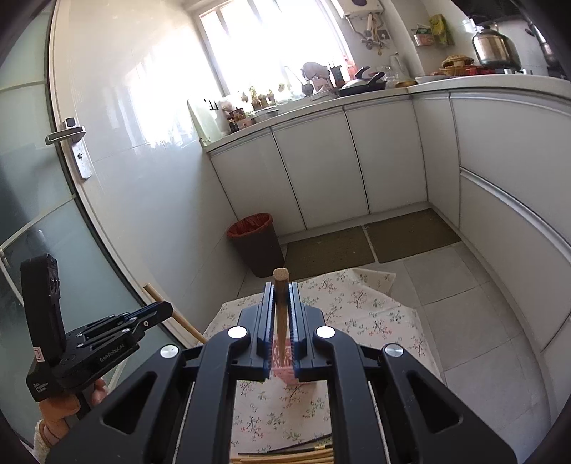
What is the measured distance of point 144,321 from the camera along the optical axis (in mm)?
165

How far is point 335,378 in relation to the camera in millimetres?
56

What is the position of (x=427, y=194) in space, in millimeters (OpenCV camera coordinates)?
(902, -256, 1135)

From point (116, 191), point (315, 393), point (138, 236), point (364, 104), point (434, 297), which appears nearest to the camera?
point (315, 393)

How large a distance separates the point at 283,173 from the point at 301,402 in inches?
43.01

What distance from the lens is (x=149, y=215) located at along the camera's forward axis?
700mm

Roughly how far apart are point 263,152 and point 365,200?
0.648 metres

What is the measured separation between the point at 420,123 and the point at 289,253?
3.617 feet

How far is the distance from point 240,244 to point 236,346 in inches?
42.90

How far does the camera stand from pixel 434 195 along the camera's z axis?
1.037m

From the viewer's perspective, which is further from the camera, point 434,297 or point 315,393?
point 434,297

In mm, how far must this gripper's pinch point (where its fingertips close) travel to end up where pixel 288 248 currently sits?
1293

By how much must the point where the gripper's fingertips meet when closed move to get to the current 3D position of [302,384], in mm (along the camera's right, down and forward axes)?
(43, 286, 270)

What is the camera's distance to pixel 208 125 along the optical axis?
120.2 cm

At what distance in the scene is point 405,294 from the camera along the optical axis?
78.7 centimetres

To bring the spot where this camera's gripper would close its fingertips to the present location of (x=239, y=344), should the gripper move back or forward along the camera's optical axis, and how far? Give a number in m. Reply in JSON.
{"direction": "back", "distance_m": 0.056}

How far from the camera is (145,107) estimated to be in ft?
2.319

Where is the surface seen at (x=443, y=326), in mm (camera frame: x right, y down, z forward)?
(580, 325, 584)

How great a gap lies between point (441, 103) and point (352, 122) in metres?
0.490

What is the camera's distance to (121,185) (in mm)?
584

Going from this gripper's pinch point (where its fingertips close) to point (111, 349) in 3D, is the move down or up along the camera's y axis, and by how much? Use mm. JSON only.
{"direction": "down", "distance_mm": 44}

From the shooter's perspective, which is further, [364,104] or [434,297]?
[364,104]

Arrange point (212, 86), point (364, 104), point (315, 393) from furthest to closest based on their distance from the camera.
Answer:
point (212, 86), point (364, 104), point (315, 393)

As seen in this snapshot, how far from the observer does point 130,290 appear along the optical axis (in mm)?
462

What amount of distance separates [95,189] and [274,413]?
661mm

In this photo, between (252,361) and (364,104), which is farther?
(364,104)

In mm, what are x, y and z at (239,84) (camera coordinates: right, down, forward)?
(-347, -1250, 1480)
